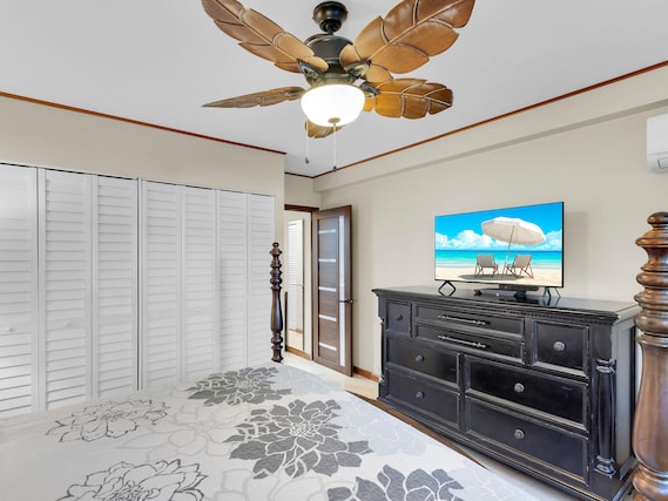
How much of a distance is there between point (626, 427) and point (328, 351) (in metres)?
3.06

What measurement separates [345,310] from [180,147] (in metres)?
2.51

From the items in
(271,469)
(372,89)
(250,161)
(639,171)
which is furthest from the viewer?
(250,161)

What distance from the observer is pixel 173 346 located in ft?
10.0

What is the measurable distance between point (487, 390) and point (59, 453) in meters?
2.38

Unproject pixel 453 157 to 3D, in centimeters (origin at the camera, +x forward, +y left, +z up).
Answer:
(325, -108, 84)

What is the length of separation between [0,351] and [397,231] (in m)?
3.41

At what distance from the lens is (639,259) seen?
2.29m

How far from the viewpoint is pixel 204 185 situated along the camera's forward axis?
10.7 ft

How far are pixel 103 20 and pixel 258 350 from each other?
112 inches

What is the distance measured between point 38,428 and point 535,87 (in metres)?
3.24

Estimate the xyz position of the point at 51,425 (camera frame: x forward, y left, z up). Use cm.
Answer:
(152, 123, -76)

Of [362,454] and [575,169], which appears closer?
[362,454]

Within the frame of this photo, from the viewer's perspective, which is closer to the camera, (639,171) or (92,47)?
(92,47)

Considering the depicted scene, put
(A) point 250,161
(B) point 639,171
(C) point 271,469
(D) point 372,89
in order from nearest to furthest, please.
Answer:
(C) point 271,469 → (D) point 372,89 → (B) point 639,171 → (A) point 250,161

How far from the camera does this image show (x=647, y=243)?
2.88 ft

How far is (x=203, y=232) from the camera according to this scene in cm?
323

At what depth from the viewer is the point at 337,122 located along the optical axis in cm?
151

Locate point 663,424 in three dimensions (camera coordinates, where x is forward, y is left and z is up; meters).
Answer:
(0.86, -0.78, -0.41)

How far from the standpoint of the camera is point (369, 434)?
1469mm

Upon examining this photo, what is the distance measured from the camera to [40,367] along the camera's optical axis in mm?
2472

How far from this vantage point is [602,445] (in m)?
1.96

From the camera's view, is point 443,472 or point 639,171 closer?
point 443,472
